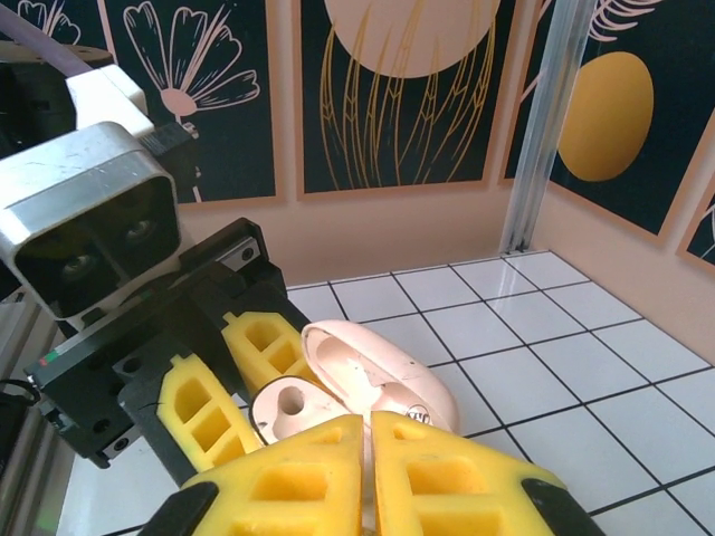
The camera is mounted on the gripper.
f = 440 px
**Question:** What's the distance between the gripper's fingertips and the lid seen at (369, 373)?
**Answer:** 1.3in

